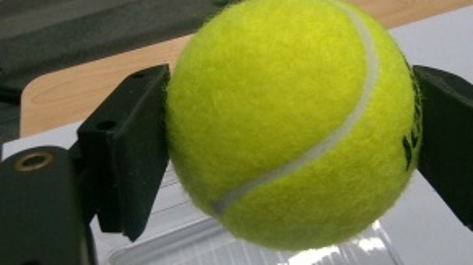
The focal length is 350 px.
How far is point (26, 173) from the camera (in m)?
0.070
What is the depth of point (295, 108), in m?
0.078
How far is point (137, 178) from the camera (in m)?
0.083
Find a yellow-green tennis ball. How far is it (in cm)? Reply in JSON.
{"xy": [293, 108], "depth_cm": 7.8}
